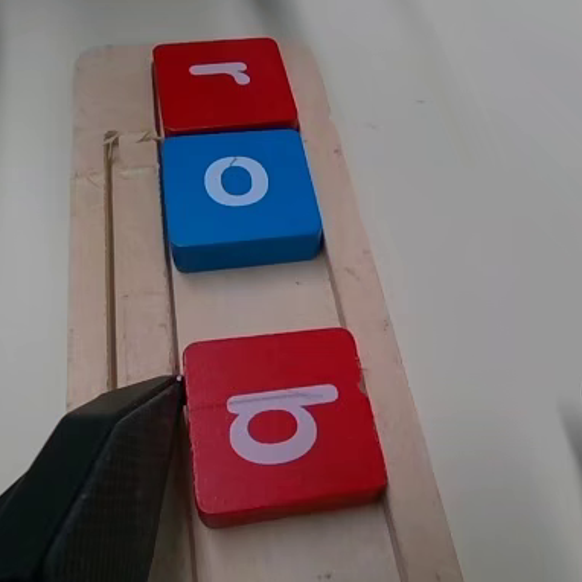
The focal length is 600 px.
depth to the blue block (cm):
13
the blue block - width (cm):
3
